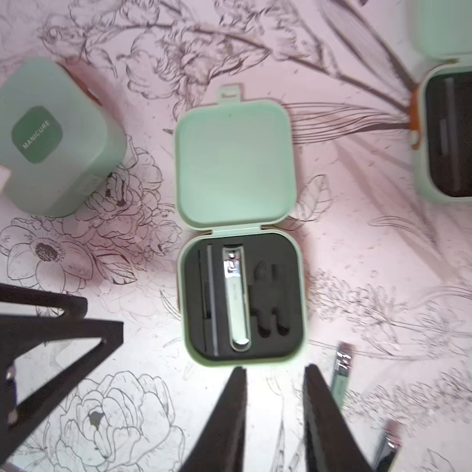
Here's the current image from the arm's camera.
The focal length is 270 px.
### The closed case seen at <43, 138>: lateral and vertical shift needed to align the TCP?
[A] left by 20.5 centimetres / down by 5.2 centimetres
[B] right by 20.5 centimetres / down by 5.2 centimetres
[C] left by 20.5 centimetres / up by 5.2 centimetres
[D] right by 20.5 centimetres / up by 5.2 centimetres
[C] left by 20.5 centimetres / up by 5.2 centimetres

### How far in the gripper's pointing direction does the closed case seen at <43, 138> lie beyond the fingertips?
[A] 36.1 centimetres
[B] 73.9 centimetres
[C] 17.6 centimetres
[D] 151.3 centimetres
[C] 17.6 centimetres

